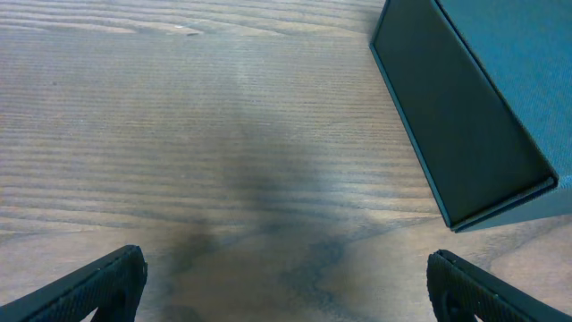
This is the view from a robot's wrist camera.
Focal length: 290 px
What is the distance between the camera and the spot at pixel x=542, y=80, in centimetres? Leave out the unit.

15

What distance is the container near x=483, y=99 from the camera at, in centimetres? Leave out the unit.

15

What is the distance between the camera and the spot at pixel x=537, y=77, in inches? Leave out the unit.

6

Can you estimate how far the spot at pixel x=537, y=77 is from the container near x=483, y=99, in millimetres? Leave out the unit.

28

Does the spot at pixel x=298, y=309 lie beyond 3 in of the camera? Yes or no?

yes

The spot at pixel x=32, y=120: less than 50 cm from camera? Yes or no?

yes

